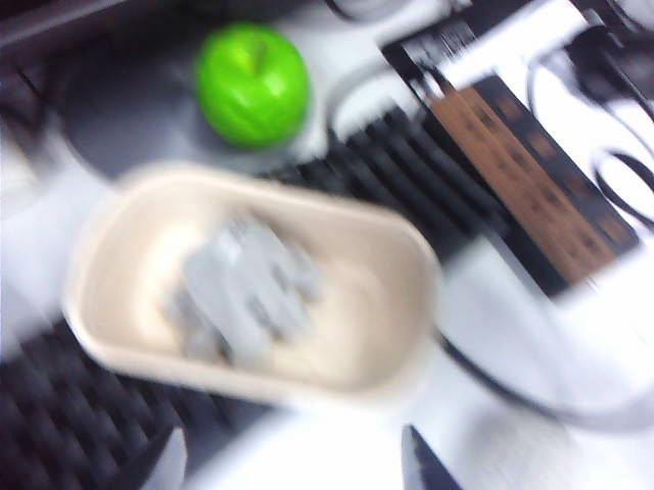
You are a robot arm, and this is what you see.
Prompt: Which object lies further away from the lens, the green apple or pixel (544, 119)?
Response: Pixel (544, 119).

